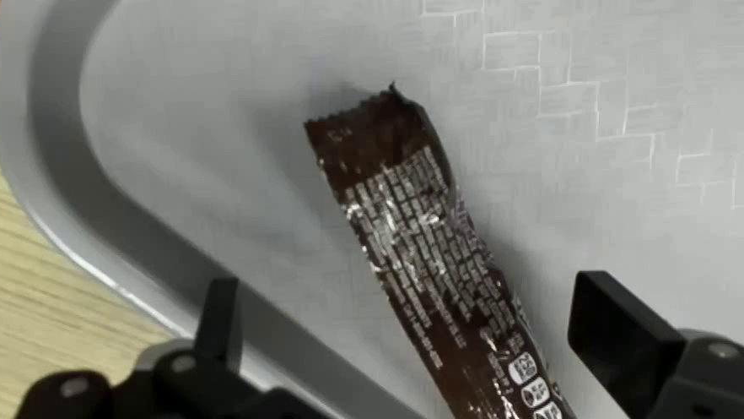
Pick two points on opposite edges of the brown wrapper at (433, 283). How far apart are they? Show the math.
Actual span ≈ 3.1 cm
Edges: (391, 304), (490, 255)
Apparent span = sqrt((490 - 391)^2 + (304 - 255)^2) = 110 px
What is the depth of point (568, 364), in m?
0.200
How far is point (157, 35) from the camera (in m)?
0.171
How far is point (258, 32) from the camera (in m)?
0.170
